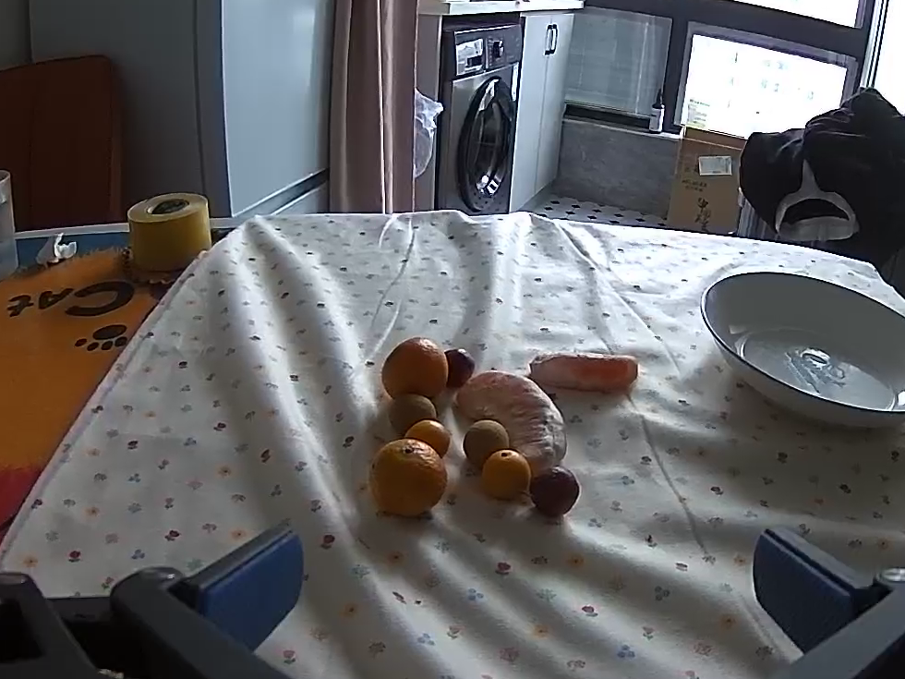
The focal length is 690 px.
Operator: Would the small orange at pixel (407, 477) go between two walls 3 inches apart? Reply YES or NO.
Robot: YES.
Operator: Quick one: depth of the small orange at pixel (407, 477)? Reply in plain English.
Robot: The z-distance from the camera to the small orange at pixel (407, 477) is 13.3 inches.
